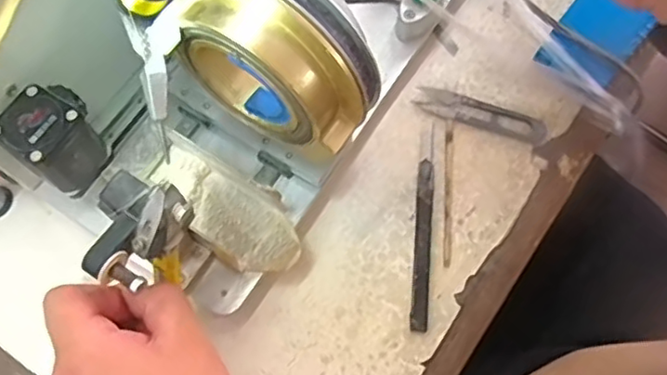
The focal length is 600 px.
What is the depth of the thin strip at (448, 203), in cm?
45.1
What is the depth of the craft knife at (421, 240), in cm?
44.3
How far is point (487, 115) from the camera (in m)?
0.469
